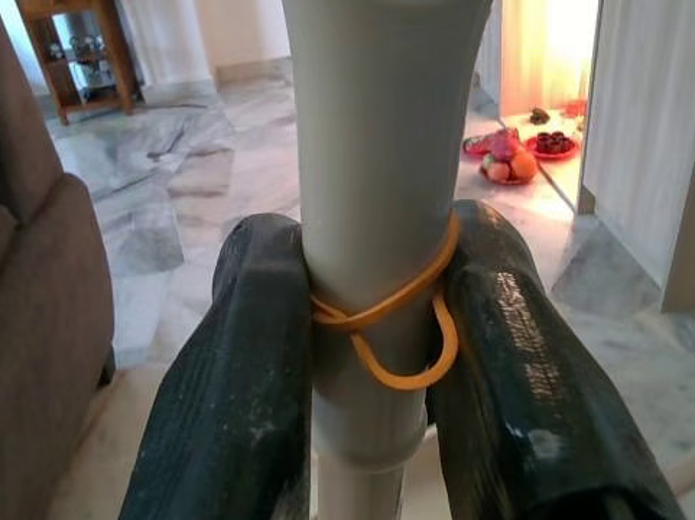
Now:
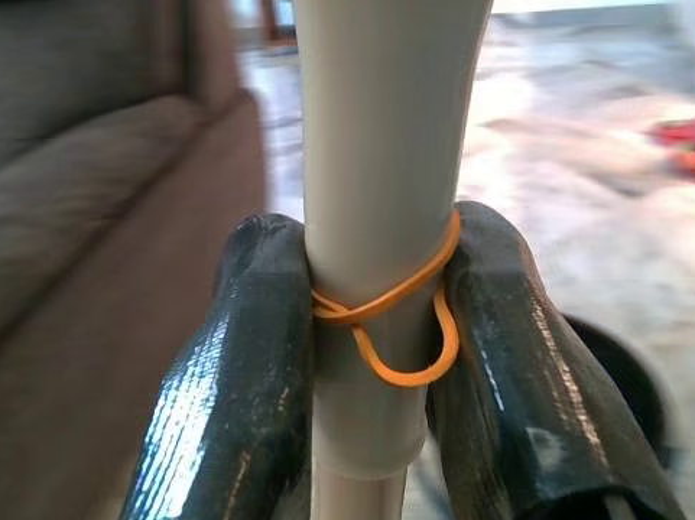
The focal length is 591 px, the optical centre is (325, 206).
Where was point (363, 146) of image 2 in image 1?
moved
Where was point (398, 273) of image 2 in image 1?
moved
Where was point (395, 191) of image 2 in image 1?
moved
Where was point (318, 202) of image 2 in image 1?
moved
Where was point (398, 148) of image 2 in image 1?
moved
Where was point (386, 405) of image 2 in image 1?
on the gripper
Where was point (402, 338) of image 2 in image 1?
on the gripper
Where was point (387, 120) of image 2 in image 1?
moved
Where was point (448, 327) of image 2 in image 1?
on the gripper
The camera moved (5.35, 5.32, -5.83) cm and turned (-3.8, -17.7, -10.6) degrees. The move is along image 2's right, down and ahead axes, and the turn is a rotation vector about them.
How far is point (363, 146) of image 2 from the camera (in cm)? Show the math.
Match in image 1: it moved, so can't triangulate
Estimated depth ≈ 6.7 cm
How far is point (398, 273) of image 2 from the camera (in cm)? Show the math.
Match in image 1: it moved, so can't triangulate
Estimated depth ≈ 7.4 cm
